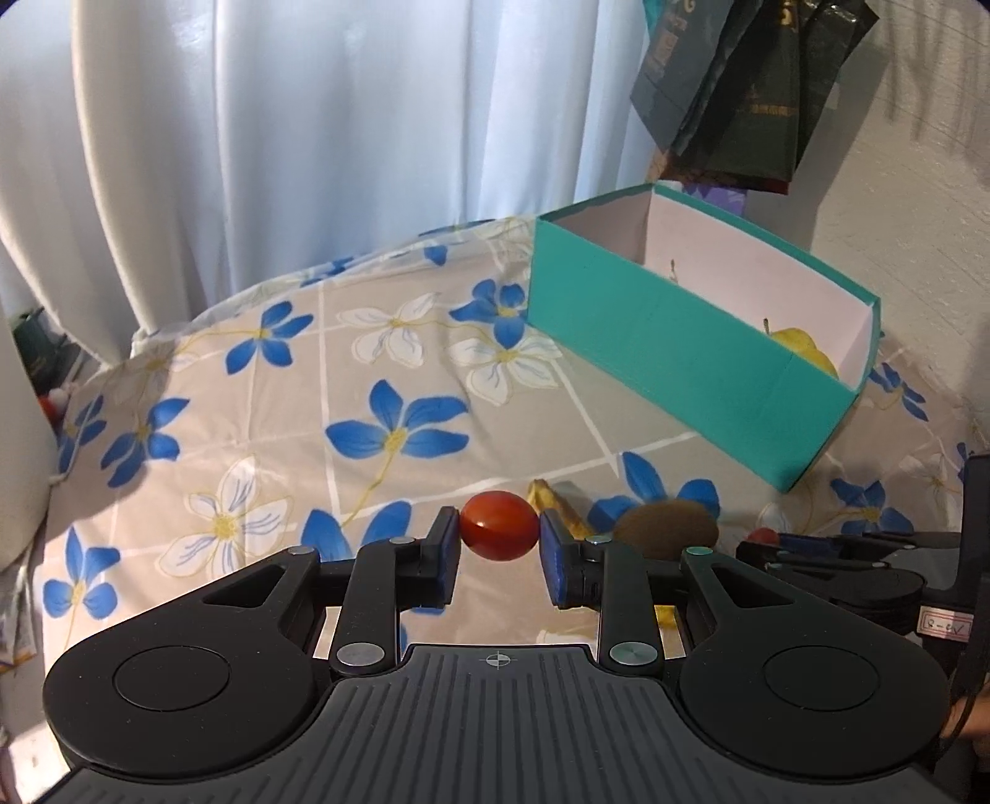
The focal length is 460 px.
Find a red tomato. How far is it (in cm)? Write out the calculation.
Location: (500, 526)
Endpoints: (499, 490), (499, 560)
Apparent size = 560 - 490 = 70 px
True size ≈ 2.1 cm
Depth = focal length · true size / apparent size = 460 · 2.1 / 70 = 13.8 cm
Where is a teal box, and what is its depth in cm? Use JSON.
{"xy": [665, 289], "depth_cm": 30.2}
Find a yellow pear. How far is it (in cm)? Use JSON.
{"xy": [792, 333], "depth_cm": 35.5}
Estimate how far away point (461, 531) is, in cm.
13.3
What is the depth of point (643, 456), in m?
0.33
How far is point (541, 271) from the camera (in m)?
0.39
